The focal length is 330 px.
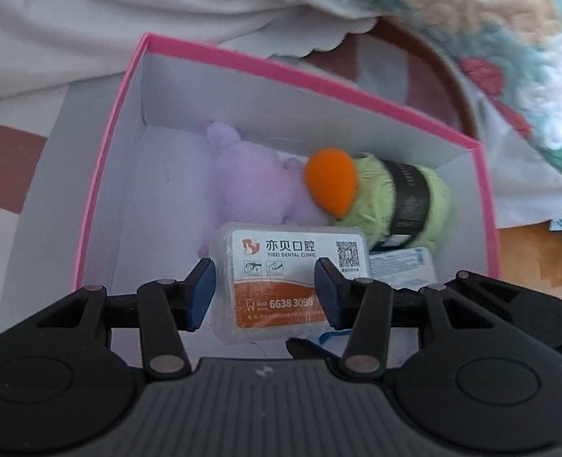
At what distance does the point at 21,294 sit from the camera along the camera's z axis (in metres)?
0.189

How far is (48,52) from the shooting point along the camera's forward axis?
0.186 meters

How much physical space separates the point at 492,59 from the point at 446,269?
18.7 centimetres

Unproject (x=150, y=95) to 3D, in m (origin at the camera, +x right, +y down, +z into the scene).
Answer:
(-0.094, -0.095, 0.213)

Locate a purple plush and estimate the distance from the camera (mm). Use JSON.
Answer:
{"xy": [251, 186], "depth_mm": 238}

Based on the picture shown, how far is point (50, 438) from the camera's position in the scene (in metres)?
0.037

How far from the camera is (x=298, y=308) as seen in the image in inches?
6.22

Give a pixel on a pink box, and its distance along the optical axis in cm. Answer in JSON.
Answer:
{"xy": [304, 79], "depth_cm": 19.7}

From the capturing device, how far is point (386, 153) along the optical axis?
0.908 ft

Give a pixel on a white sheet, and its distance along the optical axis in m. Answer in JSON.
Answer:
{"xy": [36, 26], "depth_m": 0.158}

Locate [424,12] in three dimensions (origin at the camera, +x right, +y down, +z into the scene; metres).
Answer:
(0.106, -0.150, 0.185)

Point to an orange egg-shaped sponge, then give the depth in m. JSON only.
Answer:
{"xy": [331, 178], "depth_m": 0.239}

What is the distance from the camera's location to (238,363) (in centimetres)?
6.3

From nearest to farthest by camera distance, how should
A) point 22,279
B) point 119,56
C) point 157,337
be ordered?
1. point 157,337
2. point 22,279
3. point 119,56

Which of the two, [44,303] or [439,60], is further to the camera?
[439,60]

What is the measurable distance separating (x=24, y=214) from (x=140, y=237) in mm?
99

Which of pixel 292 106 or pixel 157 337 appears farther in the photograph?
pixel 292 106

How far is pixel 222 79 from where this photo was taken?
7.76 inches

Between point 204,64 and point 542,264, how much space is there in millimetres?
647

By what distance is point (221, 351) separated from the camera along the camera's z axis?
23.9 cm

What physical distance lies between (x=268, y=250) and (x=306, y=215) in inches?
4.22

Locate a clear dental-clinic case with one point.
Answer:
(277, 271)

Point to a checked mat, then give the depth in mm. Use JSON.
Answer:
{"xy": [5, 164], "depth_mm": 199}
